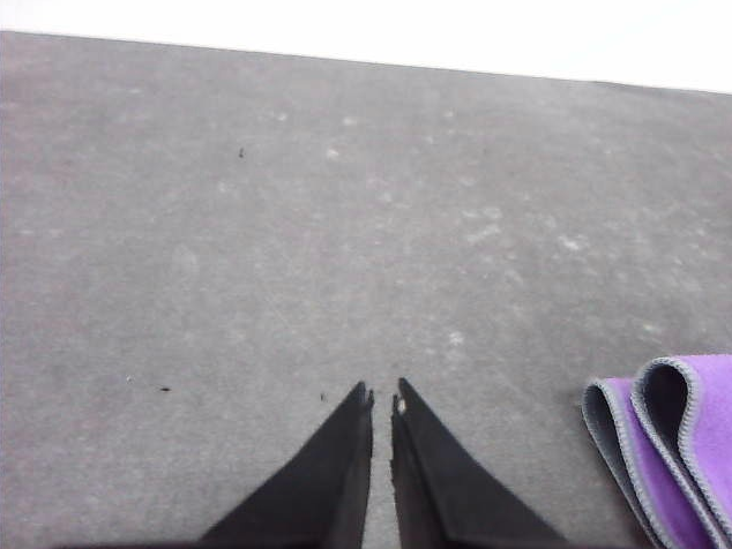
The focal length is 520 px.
What distance is the spot at pixel column 267, row 226 from the camera at, in centimeters?
36.9
Need the closer of the spot at pixel column 651, row 395 and the spot at pixel column 194, row 219 to the camera.
spot at pixel column 651, row 395
Distance from camera to the spot at pixel column 679, row 374: does it exceed 10 cm? (Y/N)
Y
How far apart, point to point, are the spot at pixel column 472, row 55 and the spot at pixel column 194, row 219, in centimeters?
48.7
Give the 3D distance separating the spot at pixel column 223, row 420 and the spot at pixel column 651, row 395. Answer in centimeters.
19.6
